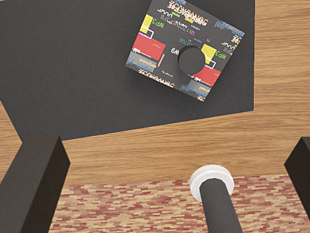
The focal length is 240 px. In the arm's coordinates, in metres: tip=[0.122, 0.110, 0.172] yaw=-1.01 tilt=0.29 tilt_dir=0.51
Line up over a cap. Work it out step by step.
Cap: at (191, 59)
Where the gripper would land: (161, 43)
Gap right in the image ≈ 0.040 m
Gap up in the image ≈ -0.017 m
Image right, in the arm's axes = (cos(yaw), sin(yaw)) = (cos(-1.01), sin(-1.01)) = (0.532, -0.847)
Image up, in the arm's axes = (-sin(yaw), cos(yaw)) = (0.847, 0.532)
Move = gap right × image right + gap up × image up = 0.040 × (0.532, -0.847) + (-0.017) × (0.847, 0.532) = (0.007, -0.043) m
New position = tip + move = (0.122, 0.110) + (0.007, -0.043) = (0.129, 0.067) m
Distance to move = √(0.007² + (-0.043)²) = 0.044 m
Lined up already (within 0.02 m)? 0.044 ≥ 0.02, so no
